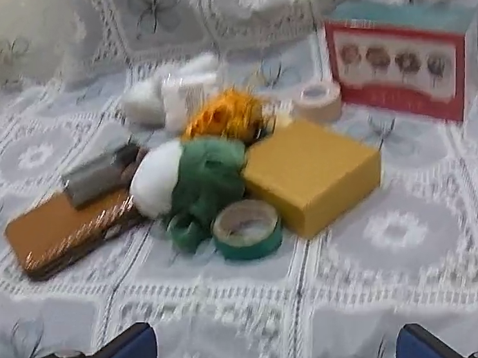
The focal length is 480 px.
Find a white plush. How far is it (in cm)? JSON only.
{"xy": [168, 93], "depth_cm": 45.5}
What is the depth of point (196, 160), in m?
0.33
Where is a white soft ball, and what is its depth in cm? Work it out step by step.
Location: (156, 179)
Edges: (146, 215), (163, 143)
Span in pixels = sqrt((163 - 146)^2 + (215 - 143)^2) = 74 px
Actual span: about 5.4 cm
Distance = focal length * actual span / span in pixels = 480 * 5.4 / 74 = 35.0 cm
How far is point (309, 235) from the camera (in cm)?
33.3
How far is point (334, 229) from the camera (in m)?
0.34
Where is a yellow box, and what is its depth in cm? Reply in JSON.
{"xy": [311, 176], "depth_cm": 33.9}
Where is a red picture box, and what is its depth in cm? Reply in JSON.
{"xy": [400, 64], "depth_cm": 41.8}
